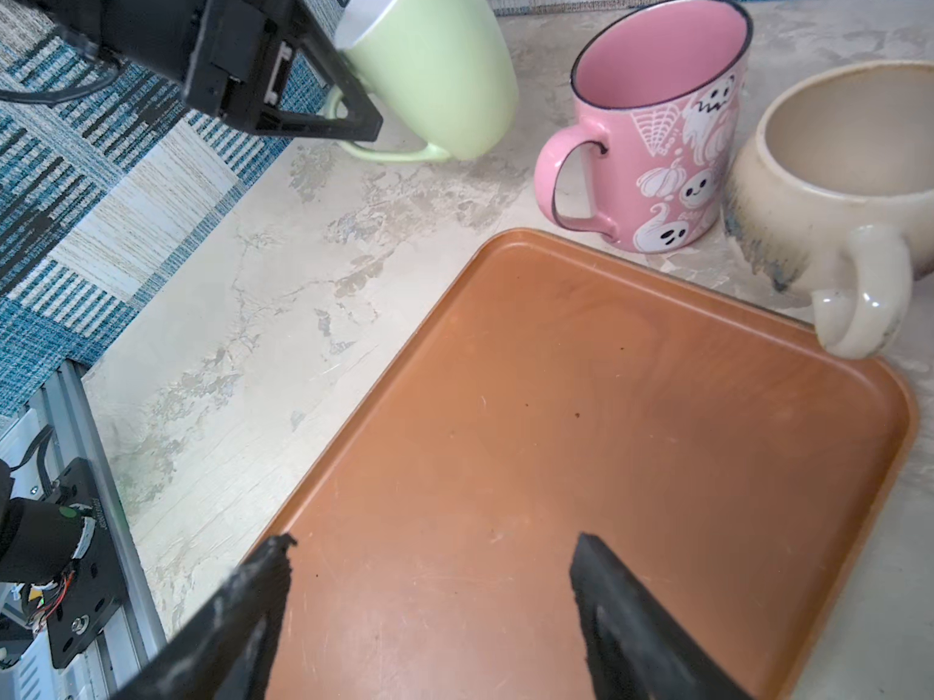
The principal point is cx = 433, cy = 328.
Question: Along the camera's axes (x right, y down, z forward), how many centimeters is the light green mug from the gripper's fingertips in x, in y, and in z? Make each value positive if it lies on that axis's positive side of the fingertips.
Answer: (-0.5, -19.7, 12.4)

